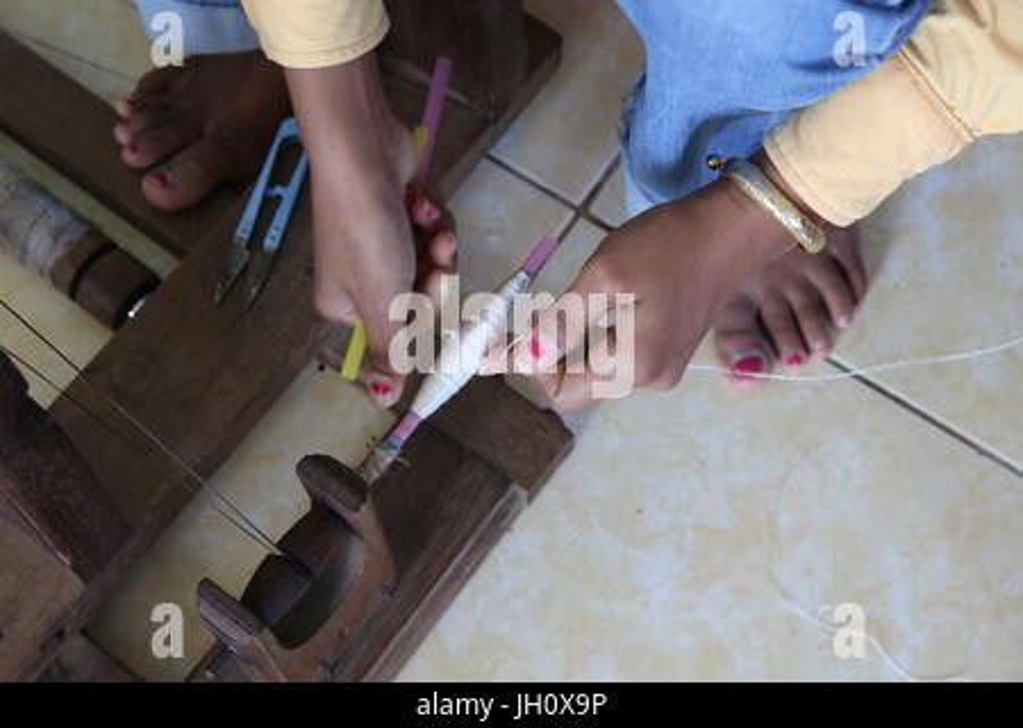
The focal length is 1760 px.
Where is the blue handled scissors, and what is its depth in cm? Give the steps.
Location: (251, 219)
Edge pixels: (219, 303), (296, 121)
Apparent size = √((296 - 219)² + (303 - 121)²) = 198 px
Real size ≈ 11.0 cm
Distance from the camera = focal length · real size / apparent size = 1760 · 11.0 / 198 = 97.8 cm
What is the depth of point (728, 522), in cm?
99.7
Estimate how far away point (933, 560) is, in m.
0.988
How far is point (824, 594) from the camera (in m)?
0.981
